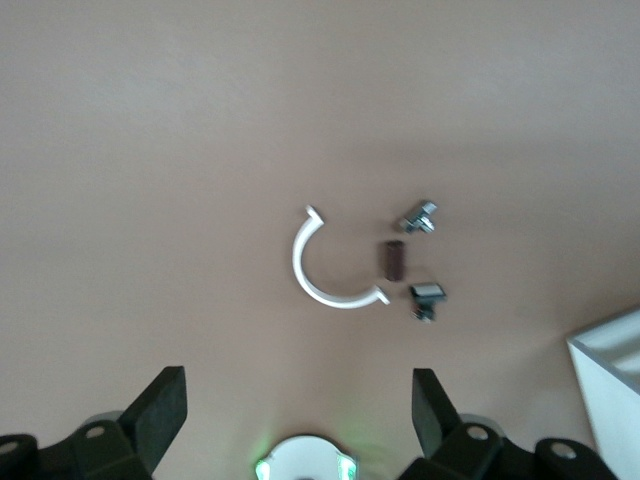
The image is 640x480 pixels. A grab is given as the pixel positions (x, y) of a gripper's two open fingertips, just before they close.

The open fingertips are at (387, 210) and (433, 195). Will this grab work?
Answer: No

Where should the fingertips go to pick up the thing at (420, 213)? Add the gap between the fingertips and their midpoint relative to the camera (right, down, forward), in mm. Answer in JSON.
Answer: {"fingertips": [[409, 205], [431, 233]], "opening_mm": 60, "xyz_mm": [153, -38, 607]}

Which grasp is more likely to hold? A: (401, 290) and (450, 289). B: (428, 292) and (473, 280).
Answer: A

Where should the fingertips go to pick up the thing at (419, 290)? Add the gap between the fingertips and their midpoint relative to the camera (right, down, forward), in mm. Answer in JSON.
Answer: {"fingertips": [[425, 278], [427, 323]], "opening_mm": 86, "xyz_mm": [174, 96, 650]}

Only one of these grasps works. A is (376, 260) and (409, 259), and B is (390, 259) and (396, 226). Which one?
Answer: A

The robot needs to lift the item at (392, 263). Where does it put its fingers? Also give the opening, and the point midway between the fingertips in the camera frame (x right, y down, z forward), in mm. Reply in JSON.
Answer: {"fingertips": [[379, 260], [406, 259]], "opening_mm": 44, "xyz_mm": [113, 25, 624]}

